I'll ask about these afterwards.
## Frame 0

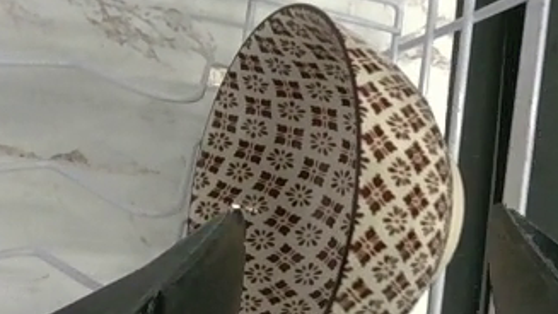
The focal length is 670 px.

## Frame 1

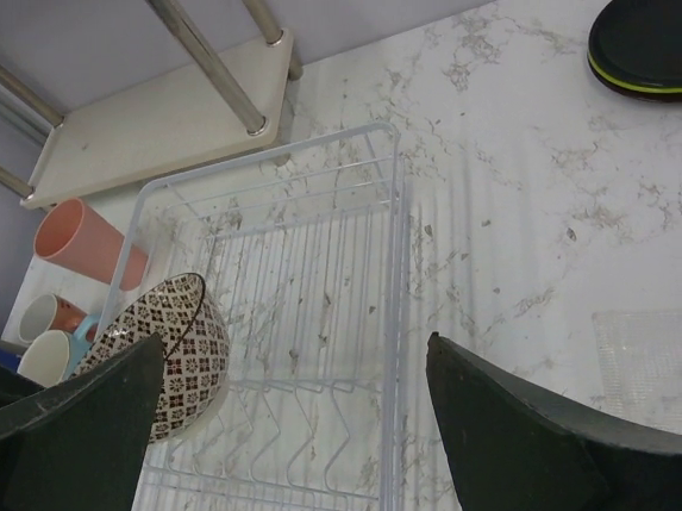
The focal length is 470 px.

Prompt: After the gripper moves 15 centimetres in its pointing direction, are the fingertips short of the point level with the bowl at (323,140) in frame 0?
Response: no

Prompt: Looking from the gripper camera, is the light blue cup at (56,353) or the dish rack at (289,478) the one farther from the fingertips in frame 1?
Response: the light blue cup

